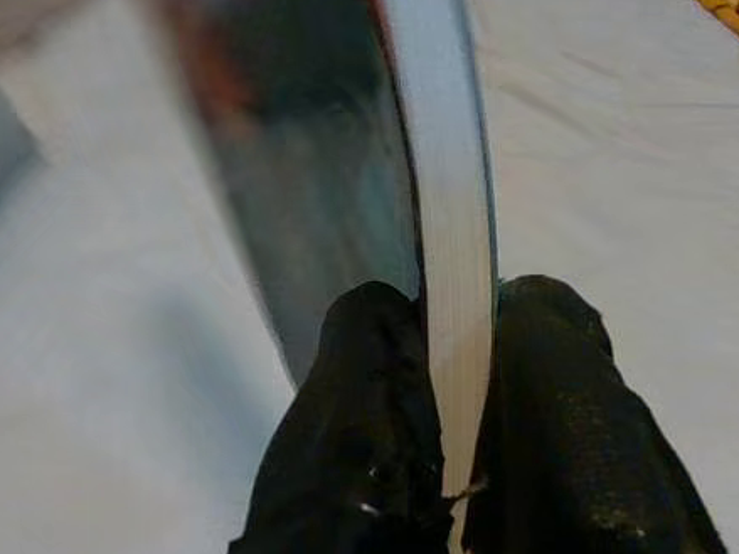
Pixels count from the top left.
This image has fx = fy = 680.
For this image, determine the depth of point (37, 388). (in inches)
~12.2 inches
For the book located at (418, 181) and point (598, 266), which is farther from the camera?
Point (598, 266)
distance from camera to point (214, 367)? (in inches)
~12.8 inches
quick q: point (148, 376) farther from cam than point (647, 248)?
No
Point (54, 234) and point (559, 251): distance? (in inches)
~11.8 inches
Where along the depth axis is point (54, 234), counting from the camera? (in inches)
~15.6 inches
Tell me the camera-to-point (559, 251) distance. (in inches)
~16.6 inches
